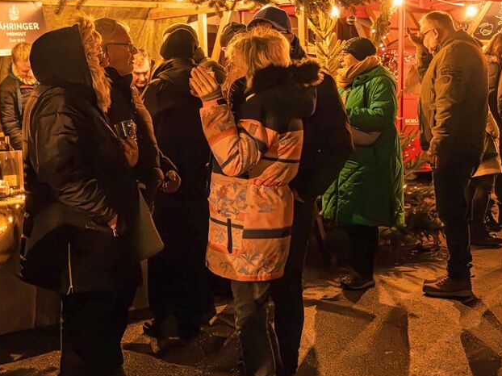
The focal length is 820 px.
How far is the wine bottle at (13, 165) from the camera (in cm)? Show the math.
Opposite edges: (8, 140), (9, 187)
Physical size ≈ 35.6 cm
Size in pixels = √((9 - 8)² + (187 - 140)²) = 47 px
Distance = focal length · physical size / size in pixels = 820 · 35.6 / 47 = 621.1 cm
